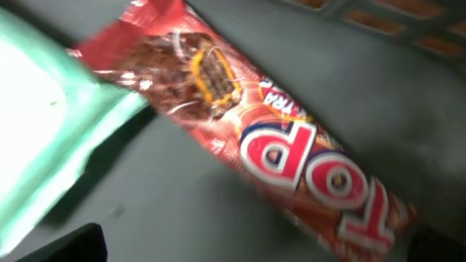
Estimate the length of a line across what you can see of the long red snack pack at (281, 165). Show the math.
Real span ≈ 16.8 cm
Edge pixels: (121, 18), (383, 259)
Span in pixels = sqrt((383 - 121)^2 + (259 - 18)^2) = 356 px
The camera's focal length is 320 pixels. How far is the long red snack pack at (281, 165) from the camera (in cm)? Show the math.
Depth = focal length * real span / span in pixels = 320 * 16.8 / 356 = 15.1 cm
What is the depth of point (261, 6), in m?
0.147
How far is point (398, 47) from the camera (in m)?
0.159
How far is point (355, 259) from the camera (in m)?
0.158
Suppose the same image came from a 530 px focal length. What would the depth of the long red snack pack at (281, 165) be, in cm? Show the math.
Depth = focal length * real span / span in pixels = 530 * 16.8 / 356 = 25.0 cm
